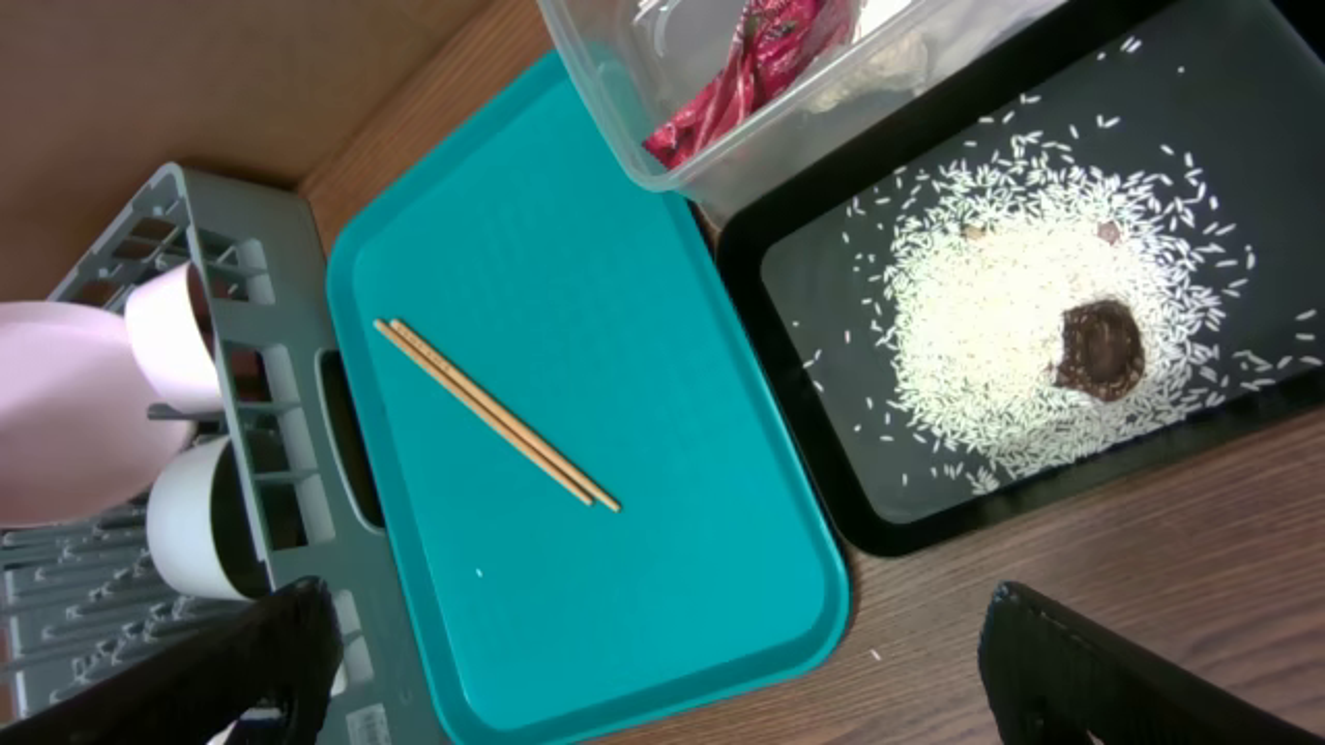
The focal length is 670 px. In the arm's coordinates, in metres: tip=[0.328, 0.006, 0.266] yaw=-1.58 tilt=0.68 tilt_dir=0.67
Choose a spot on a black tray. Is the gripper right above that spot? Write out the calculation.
Black tray: at (1185, 30)
Where the gripper would land: (906, 481)
Gap right in the image ≈ 0.122 m
Gap up in the image ≈ 0.201 m
Image right, in the arm's axes = (cos(yaw), sin(yaw)) = (cos(-1.58), sin(-1.58)) = (-0.009, -1.000)
Image up, in the arm's axes = (-sin(yaw), cos(yaw)) = (1.000, -0.009)
Move = gap right * image right + gap up * image up = 0.122 * (-0.009, -1.000) + 0.201 * (1.000, -0.009) = (0.200, -0.124) m
New position = tip + move = (0.328, 0.006) + (0.200, -0.124) = (0.528, -0.118) m
Length of the move = sqrt(0.200^2 + (-0.124)^2) = 0.235 m
Lined up (within 0.02 m)? 0.235 >= 0.02, so no
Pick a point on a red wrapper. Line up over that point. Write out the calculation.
Red wrapper: at (756, 73)
Where the gripper would land: (906, 481)
Gap right in the image ≈ -0.055 m
Gap up in the image ≈ 0.197 m
Image right, in the arm's axes = (cos(yaw), sin(yaw)) = (cos(-1.58), sin(-1.58)) = (-0.009, -1.000)
Image up, in the arm's axes = (-sin(yaw), cos(yaw)) = (1.000, -0.009)
Move = gap right * image right + gap up * image up = -0.055 * (-0.009, -1.000) + 0.197 * (1.000, -0.009) = (0.197, 0.053) m
New position = tip + move = (0.328, 0.006) + (0.197, 0.053) = (0.525, 0.059) m
Length of the move = sqrt(0.197^2 + 0.053^2) = 0.204 m
Already lined up (within 0.02 m)? 0.204 >= 0.02, so no
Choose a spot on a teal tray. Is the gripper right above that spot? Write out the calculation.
Teal tray: at (605, 619)
Where the gripper would land: (906, 481)
Gap right in the image ≈ -0.177 m
Gap up in the image ≈ -0.092 m
Image right, in the arm's axes = (cos(yaw), sin(yaw)) = (cos(-1.58), sin(-1.58)) = (-0.009, -1.000)
Image up, in the arm's axes = (-sin(yaw), cos(yaw)) = (1.000, -0.009)
Move = gap right * image right + gap up * image up = -0.177 * (-0.009, -1.000) + (-0.092) * (1.000, -0.009) = (-0.090, 0.178) m
New position = tip + move = (0.328, 0.006) + (-0.090, 0.178) = (0.238, 0.184) m
Length of the move = sqrt((-0.090)^2 + 0.178^2) = 0.199 m
Lined up (within 0.02 m)? 0.199 >= 0.02, so no
